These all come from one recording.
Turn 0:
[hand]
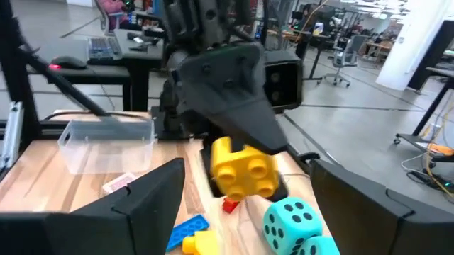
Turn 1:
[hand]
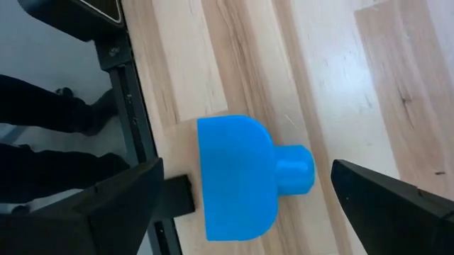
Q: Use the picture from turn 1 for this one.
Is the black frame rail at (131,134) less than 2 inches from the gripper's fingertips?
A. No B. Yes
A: A
